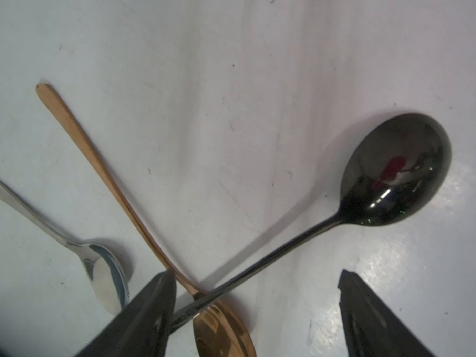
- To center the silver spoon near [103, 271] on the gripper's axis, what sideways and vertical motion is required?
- 9.9 centimetres left, then 4.3 centimetres down
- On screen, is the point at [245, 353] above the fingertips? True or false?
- false
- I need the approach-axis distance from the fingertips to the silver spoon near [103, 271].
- about 3.9 centimetres
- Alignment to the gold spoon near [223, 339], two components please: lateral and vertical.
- 1.9 centimetres left, then 5.7 centimetres down
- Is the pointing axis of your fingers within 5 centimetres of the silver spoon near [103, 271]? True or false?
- false
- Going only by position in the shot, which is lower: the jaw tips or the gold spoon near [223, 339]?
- the gold spoon near [223, 339]
